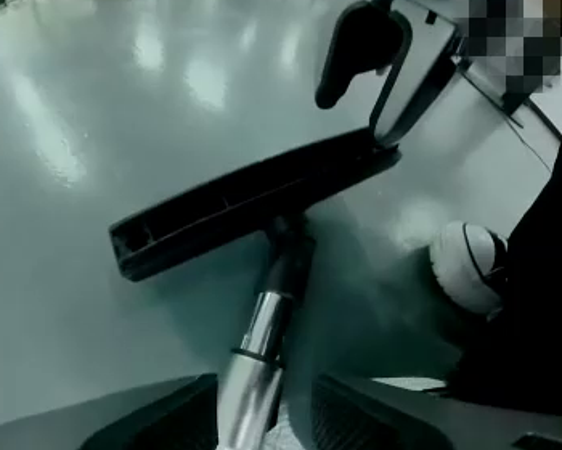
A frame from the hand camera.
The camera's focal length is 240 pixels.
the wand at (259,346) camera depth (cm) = 15
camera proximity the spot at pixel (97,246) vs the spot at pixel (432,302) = spot at pixel (97,246)
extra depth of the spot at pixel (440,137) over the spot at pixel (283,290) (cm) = 26
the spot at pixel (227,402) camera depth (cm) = 13
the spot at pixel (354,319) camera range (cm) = 21
